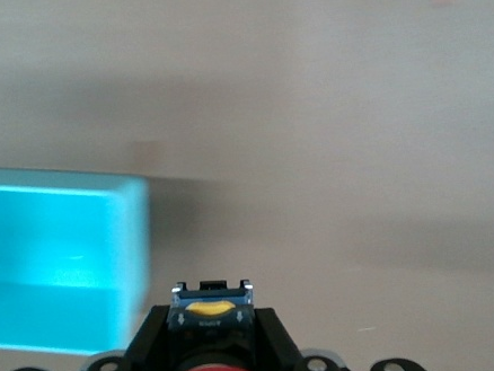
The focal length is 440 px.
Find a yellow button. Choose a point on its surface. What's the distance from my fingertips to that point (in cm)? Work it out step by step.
Where the fingertips would meet: at (215, 330), depth ≈ 16.4 cm
Yellow button: at (200, 307), depth ≈ 14.0 cm
Forward = object depth − fingertip depth = 14.0 − 16.4 = -2.4 cm
Right of the fingertips ≈ -0.3 cm
Down from the fingertips ≈ -1.7 cm
Distance = √(forward² + right² + down²) = √((-2.4)² + (-0.3)² + (-1.7)²) = 3.0 cm
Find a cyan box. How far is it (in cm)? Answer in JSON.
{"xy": [7, 258], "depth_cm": 35.0}
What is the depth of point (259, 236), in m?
0.334
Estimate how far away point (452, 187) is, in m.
0.318
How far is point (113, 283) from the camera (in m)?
0.348
